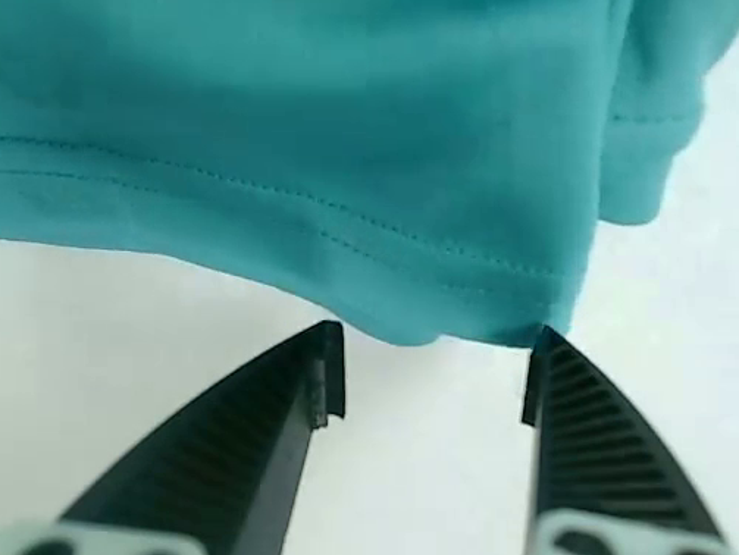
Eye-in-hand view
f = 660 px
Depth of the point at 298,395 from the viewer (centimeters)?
roughly 11.5 cm

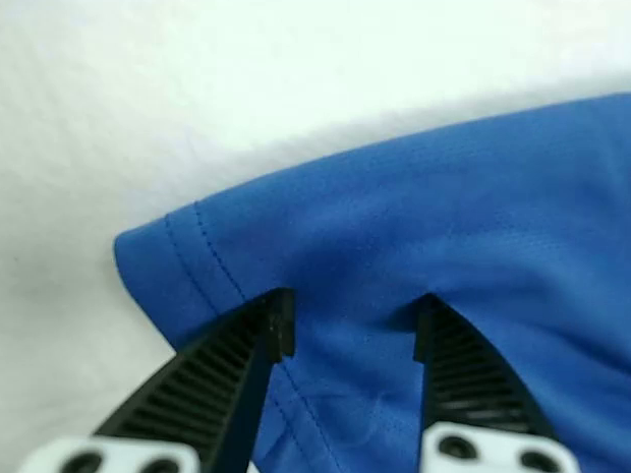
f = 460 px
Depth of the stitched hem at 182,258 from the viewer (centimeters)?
roughly 11.9 cm

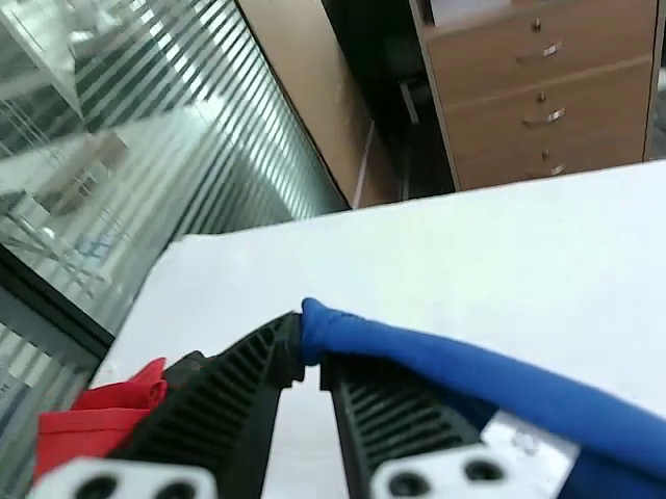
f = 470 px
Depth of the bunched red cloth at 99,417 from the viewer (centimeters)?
roughly 33.1 cm

